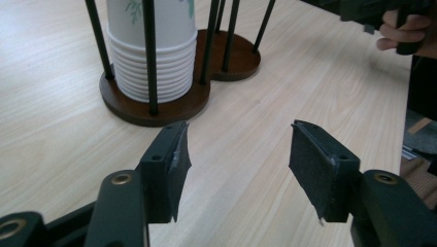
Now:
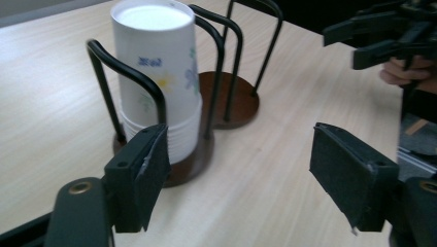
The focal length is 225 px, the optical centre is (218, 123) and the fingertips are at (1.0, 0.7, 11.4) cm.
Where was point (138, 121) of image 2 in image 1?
[125, 39]
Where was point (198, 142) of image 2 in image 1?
[192, 85]
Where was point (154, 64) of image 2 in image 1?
out of view
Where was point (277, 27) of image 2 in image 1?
out of view
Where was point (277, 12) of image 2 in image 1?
out of view
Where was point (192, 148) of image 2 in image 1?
[185, 89]
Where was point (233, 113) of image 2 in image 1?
[231, 65]
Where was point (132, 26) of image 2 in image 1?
out of view
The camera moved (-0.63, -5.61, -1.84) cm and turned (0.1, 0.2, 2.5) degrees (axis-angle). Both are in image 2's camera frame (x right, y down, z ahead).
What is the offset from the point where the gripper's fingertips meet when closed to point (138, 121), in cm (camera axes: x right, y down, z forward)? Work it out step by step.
Match in image 1: (125, 39)
Lens distortion: small
With the camera's turn undone = (125, 39) rotated by (-0.1, -0.2, -2.5) degrees = (121, 43)
Shift in y = 43 - 121 = -78 px
Pixels from centre = 43 - 123 = -80 px
Depth = (focal length · move down - pixels from centre · move ahead) / shift = (225 · (-5.61) - (-80) · (-1.84)) / (-78) = (-1262.25 - 147.2) / (-78) = -1409.45 / (-78) = 18.1 cm
Right of the camera = (x - centre x) · depth / focal length = (138 - 218) · 18.1 / 225 = -6.4 cm
Down from the camera = (y - centre y) · depth / focal length = (121 - 123) · 18.1 / 225 = -0.2 cm
From the fingertips = (right, down, depth) - fingertips = (-6.4, -0.2, 18.1) - (1.0, 0.7, 11.4) = (-7.4, -0.9, 6.7) cm
Between the fingers? no
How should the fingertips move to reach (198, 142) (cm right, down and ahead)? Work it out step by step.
Match in image 1: (192, 85)
Lens distortion: small
With the camera's turn undone = (192, 85) rotated by (-0.1, -0.2, -2.5) degrees = (190, 87)
Shift in y = 87 - 142 = -55 px
Pixels from centre = 87 - 123 = -36 px
Depth = (focal length · move down - pixels from centre · move ahead) / shift = (225 · (-5.61) - (-36) · (-1.84)) / (-55) = (-1262.25 - 66.24) / (-55) = -1328.49 / (-55) = 24.2 cm
Right of the camera = (x - centre x) · depth / focal length = (198 - 218) · 24.2 / 225 = -2.2 cm
Down from the camera = (y - centre y) · depth / focal length = (142 - 123) · 24.2 / 225 = 2.0 cm
From the fingertips = (right, down, depth) - fingertips = (-2.2, 2.0, 24.2) - (1.0, 0.7, 11.4) = (-3.2, 1.3, 12.8) cm
Between the fingers? no
